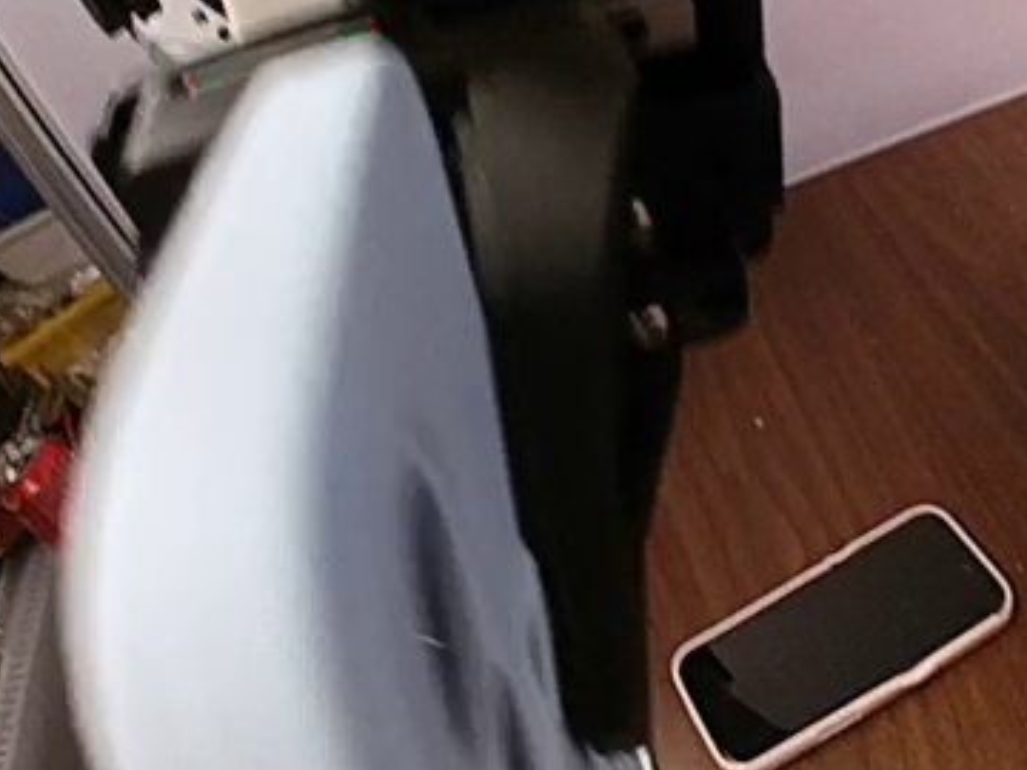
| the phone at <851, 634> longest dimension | 15.3 centimetres |
